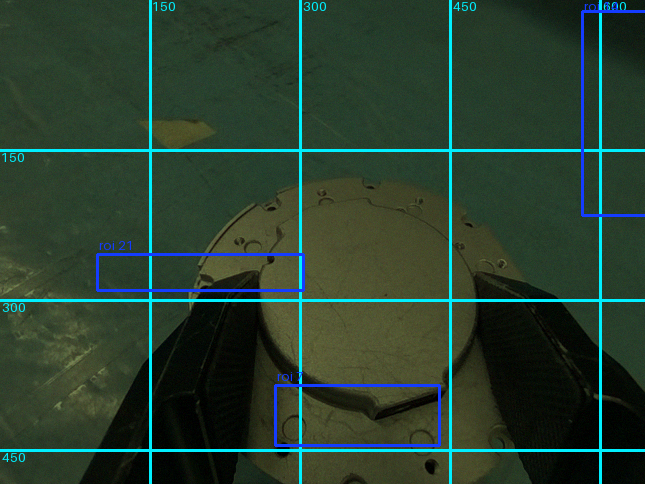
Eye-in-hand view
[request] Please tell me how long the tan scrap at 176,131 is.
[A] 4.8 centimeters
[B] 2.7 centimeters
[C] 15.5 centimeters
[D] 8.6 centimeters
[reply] B
